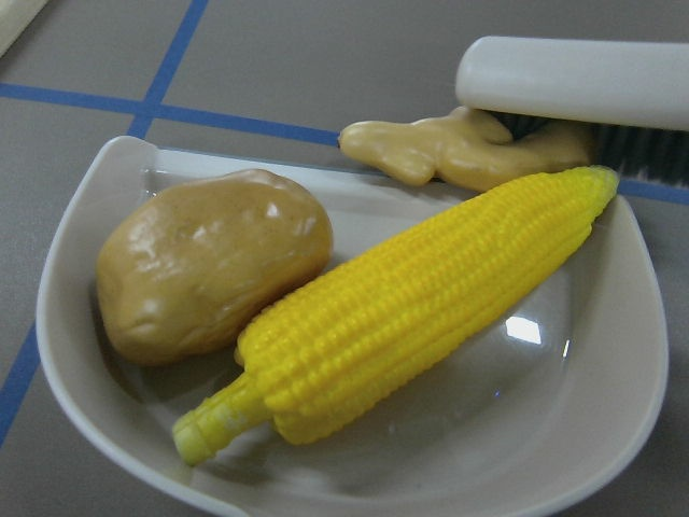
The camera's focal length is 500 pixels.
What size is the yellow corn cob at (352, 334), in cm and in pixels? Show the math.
True span: about 20.5 cm
Edge pixels: (179, 453), (598, 167)
Span in pixels = sqrt((598 - 179)^2 + (453 - 167)^2) = 507 px
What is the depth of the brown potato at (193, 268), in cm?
18.0
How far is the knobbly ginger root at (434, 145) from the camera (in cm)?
23.6
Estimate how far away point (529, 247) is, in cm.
19.1
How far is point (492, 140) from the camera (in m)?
0.236
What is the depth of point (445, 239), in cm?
18.6
